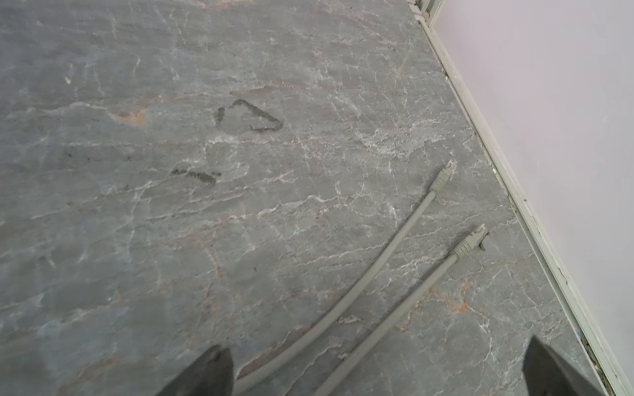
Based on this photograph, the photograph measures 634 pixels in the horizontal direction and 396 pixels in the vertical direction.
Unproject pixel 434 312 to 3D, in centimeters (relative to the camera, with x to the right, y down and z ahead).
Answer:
(8.1, 7.2, 21.3)

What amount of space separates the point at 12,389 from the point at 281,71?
251mm

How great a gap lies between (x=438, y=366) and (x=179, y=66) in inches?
11.15

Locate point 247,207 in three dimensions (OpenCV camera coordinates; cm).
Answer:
(-4.3, 0.5, 22.7)

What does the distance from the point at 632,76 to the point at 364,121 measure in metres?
0.250

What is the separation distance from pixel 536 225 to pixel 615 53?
0.180m

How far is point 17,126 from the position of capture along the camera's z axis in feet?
0.743

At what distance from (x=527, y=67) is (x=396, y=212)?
0.877ft

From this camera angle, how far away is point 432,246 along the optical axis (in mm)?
241

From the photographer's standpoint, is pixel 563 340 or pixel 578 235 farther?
pixel 578 235

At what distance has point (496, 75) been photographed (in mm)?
397

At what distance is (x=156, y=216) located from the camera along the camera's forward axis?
0.699 ft

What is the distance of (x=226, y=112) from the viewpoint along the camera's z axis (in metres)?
0.267

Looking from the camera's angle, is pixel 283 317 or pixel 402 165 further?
pixel 402 165

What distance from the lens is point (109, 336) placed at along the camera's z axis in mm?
178

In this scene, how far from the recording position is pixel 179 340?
18.2 centimetres

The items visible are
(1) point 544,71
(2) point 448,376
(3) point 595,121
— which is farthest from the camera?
(1) point 544,71

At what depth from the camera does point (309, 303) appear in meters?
0.202

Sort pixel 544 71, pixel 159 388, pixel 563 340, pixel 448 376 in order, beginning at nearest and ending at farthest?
pixel 159 388 → pixel 448 376 → pixel 563 340 → pixel 544 71

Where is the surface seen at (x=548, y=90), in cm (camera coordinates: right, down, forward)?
(26.4, -11.6, 32.3)

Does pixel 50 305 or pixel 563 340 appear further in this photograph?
pixel 563 340

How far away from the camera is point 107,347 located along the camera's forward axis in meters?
0.176

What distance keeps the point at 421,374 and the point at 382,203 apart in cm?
11.4
